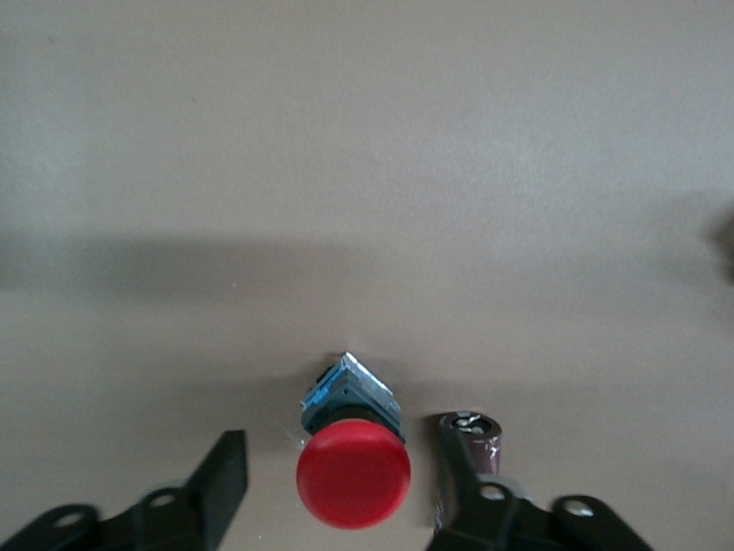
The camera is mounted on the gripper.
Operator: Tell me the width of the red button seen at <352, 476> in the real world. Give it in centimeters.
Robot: approximately 3.7 centimeters
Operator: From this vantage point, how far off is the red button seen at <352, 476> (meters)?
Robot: approximately 0.144 meters
